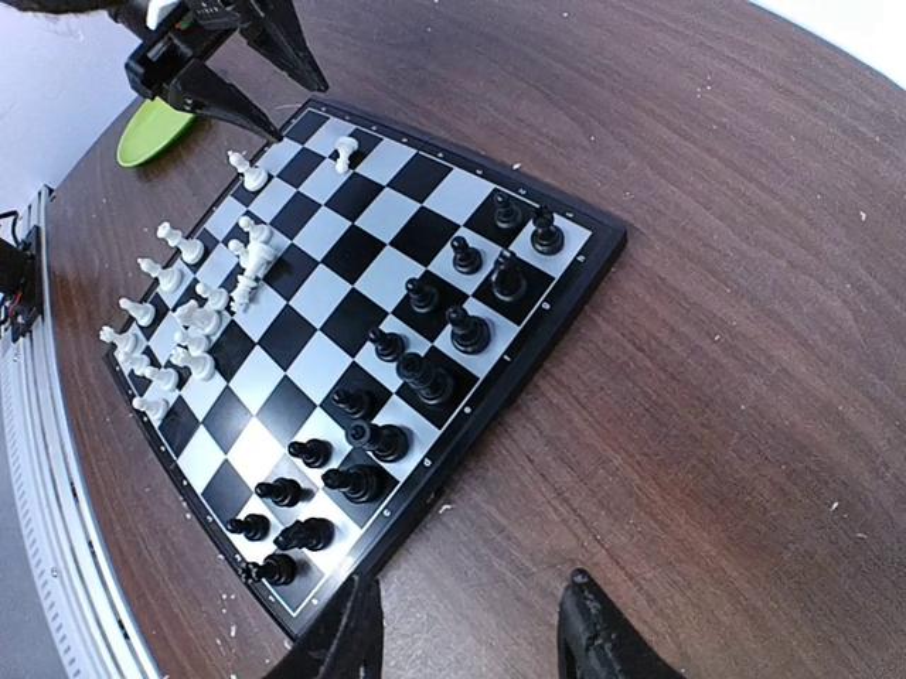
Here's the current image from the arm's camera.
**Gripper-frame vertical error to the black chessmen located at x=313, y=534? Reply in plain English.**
The up/down move of the end effector in its own frame that lines it up with the black chessmen located at x=313, y=534 is 9 cm down.

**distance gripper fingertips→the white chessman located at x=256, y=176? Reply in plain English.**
The distance separating the white chessman located at x=256, y=176 from the fingertips is 33 cm.

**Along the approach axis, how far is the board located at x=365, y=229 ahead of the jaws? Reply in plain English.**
For the fingertips to be even with the board located at x=365, y=229, the arm must advance 22 cm.

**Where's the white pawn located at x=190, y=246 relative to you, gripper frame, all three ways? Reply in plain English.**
The fingertips will meet the white pawn located at x=190, y=246 after a gripper-frame move of 20 cm left, 2 cm up and 25 cm forward.

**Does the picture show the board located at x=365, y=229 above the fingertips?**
Yes.

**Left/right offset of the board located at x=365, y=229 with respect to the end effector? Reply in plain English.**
To line the gripper up with the board located at x=365, y=229, it needs to move 6 cm left.

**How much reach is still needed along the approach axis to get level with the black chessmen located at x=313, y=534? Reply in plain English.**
In the gripper's forward direction, the gap from the tips to the black chessmen located at x=313, y=534 measures 9 cm.

